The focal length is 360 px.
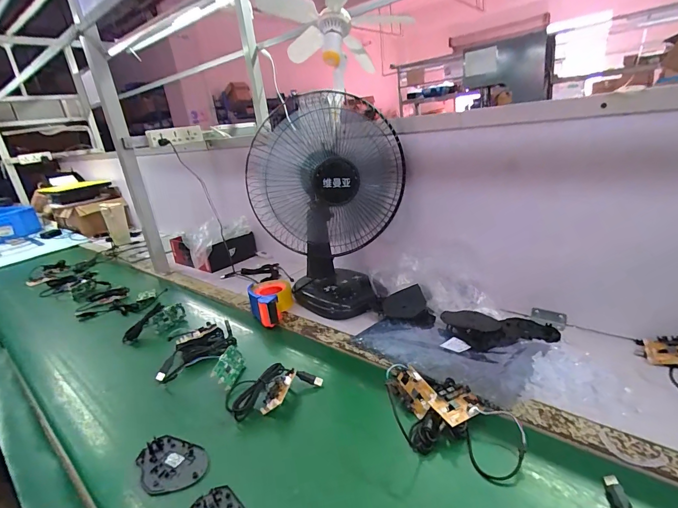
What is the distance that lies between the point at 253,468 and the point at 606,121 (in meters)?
0.734

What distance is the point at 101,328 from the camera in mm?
952

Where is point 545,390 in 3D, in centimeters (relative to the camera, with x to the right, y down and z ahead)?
(30.6, 20.2, 53.2)

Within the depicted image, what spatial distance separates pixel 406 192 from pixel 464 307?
0.290 meters

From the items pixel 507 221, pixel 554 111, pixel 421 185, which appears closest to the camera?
pixel 554 111

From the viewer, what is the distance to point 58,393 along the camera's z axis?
2.259ft

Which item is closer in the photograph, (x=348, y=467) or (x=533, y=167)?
(x=348, y=467)

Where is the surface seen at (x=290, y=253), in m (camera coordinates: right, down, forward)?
(-0.170, -0.001, 1.265)

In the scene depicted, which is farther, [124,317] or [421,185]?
[124,317]

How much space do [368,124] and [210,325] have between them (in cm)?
55.8

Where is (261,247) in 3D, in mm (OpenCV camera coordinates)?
(-278, -22, 1289)

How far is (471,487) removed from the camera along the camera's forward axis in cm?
41.0

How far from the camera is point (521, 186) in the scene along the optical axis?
2.230 feet

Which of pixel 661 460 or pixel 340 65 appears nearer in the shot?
pixel 661 460

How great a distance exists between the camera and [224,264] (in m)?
1.219

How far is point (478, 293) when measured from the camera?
77.3 centimetres

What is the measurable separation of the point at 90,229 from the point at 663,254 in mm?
2481

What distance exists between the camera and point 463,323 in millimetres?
701

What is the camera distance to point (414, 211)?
850 mm

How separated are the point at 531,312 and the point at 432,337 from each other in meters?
0.225

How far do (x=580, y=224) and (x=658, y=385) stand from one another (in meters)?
0.281

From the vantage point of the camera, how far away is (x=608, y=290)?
65.8cm

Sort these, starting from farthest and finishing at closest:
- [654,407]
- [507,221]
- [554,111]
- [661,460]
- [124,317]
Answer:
[124,317] → [507,221] → [554,111] → [654,407] → [661,460]
